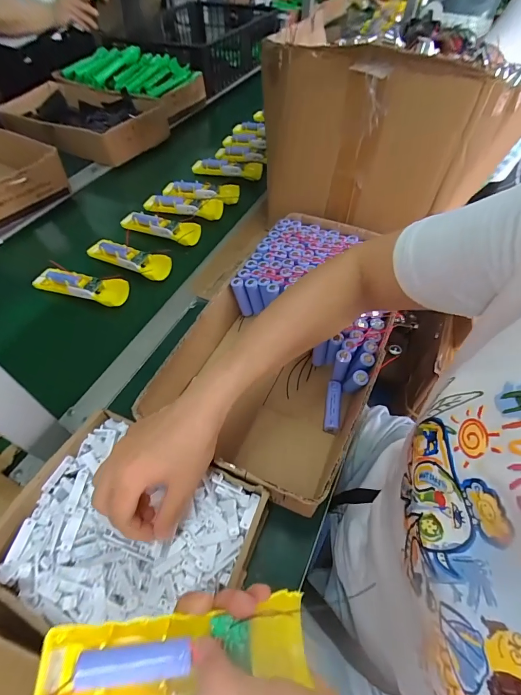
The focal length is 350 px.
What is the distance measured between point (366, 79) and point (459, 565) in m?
0.524

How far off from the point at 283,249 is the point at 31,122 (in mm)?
722

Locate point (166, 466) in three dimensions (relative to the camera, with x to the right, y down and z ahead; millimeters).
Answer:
(-79, 100, 293)

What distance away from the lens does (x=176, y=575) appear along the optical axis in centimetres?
30.9

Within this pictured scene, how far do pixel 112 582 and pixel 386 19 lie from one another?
5.614ft

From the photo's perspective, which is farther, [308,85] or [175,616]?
[308,85]

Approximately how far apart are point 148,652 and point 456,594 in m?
0.186

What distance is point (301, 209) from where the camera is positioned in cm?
73.2

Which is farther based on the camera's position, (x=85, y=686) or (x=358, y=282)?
(x=358, y=282)

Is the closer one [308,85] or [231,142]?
[308,85]

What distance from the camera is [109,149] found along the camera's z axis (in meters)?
0.790

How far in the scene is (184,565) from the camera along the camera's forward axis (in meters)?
0.315

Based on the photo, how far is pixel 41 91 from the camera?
89.7 cm

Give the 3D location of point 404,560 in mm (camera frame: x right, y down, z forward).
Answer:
(109, 161, 265)

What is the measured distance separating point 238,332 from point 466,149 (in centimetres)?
38.9

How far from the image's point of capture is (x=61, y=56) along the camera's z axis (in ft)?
3.065

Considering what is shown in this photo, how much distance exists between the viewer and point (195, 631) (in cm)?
22.2

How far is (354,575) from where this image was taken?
386 mm

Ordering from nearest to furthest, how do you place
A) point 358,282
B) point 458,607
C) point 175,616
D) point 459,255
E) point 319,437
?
point 458,607
point 175,616
point 459,255
point 358,282
point 319,437

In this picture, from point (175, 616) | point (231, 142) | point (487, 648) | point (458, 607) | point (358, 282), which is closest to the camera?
point (487, 648)

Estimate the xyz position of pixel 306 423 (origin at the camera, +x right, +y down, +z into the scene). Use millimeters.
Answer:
(58, 95, 441)

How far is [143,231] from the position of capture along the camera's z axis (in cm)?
66.4

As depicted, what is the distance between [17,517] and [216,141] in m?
1.006
